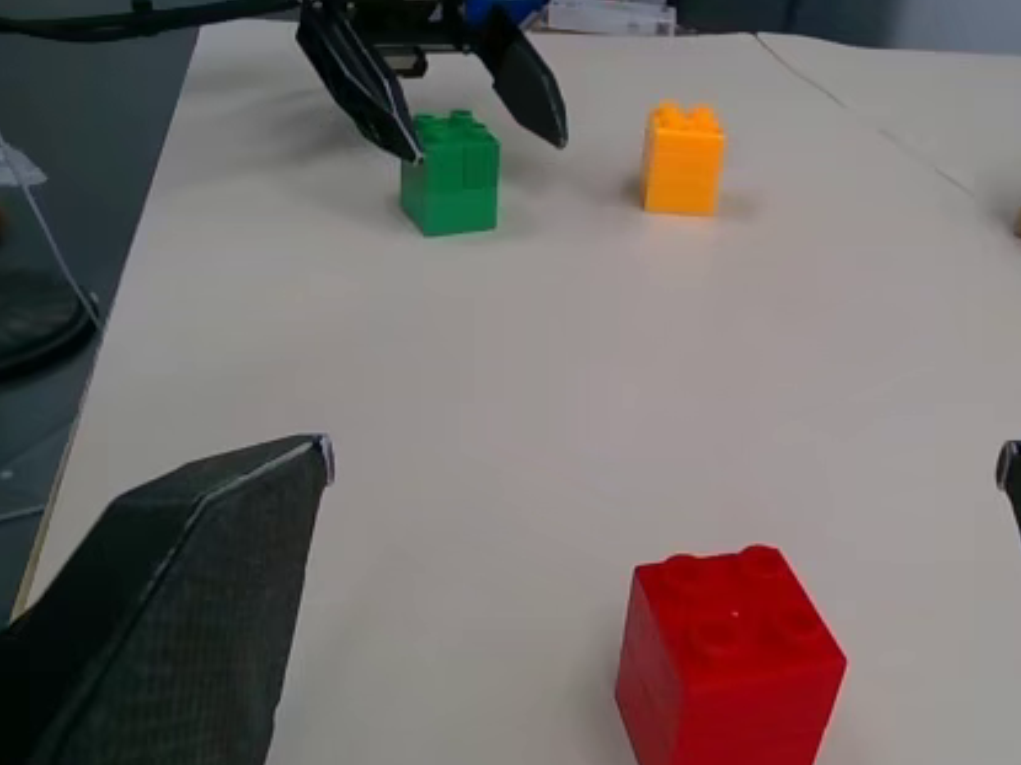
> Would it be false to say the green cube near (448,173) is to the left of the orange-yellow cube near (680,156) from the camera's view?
no
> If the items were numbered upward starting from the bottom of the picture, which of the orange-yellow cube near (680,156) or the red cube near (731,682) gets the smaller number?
the red cube
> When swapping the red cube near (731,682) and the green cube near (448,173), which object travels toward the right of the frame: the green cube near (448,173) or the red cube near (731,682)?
the green cube
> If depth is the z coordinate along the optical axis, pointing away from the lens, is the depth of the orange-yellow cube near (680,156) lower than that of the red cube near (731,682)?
no
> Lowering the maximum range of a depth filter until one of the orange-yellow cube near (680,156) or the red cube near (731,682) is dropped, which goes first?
the orange-yellow cube
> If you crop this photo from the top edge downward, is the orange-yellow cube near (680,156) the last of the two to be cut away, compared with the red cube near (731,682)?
no
